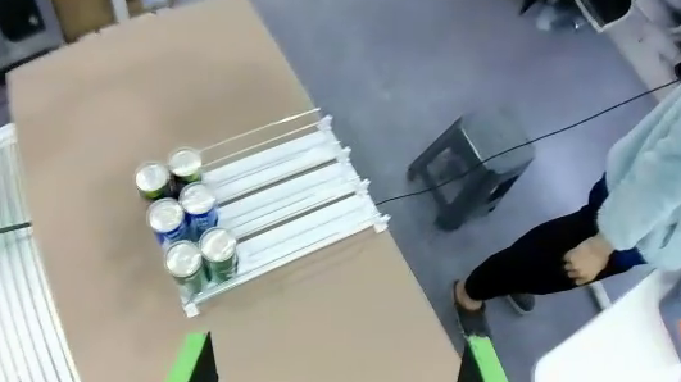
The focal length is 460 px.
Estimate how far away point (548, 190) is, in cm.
205.6
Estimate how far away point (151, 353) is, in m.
0.687
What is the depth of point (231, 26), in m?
0.968
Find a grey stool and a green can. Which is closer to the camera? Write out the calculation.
Grey stool: at (480, 135), depth ≈ 156.6 cm
Green can: at (218, 244), depth ≈ 63.1 cm
Depths: 63.1 < 156.6
Closer to the camera: green can
